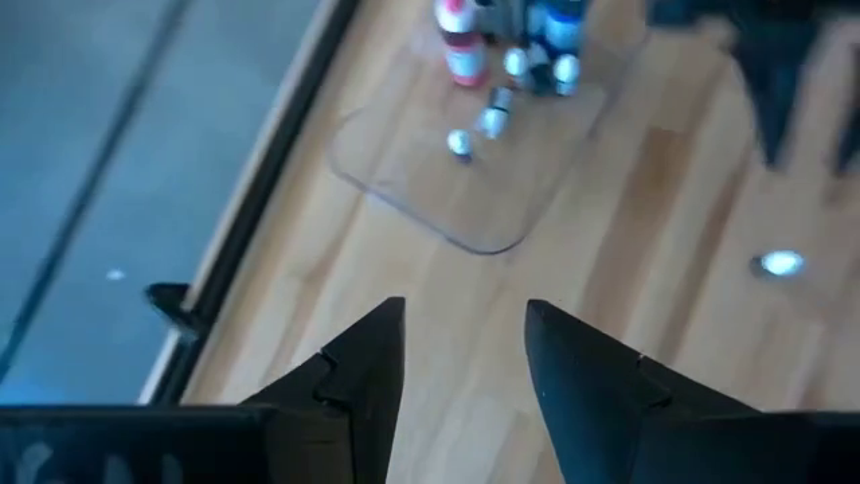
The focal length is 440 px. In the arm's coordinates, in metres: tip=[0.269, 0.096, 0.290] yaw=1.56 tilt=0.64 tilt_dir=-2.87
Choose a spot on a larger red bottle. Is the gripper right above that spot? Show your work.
Larger red bottle: pixel (464, 41)
Where the gripper would land: (513, 351)
Error right in the picture ~ -0.024 m
Error up in the picture ~ 0.242 m
Picture right, in the arm's axes = (cos(yaw), sin(yaw)) = (cos(1.56), sin(1.56)) = (0.011, 1.000)
Picture up, in the arm's axes = (-sin(yaw), cos(yaw)) = (-1.000, 0.011)
Move = error right * picture right + error up * picture up = -0.024 * (0.011, 1.000) + 0.242 * (-1.000, 0.011) = (-0.242, -0.021) m
Goal = tip + move = (0.269, 0.096) + (-0.242, -0.021) = (0.027, 0.075) m
Length of the move = sqrt((-0.242)**2 + (-0.021)**2) = 0.243 m
Lined up (within 0.02 m)? 0.243 >= 0.02, so no
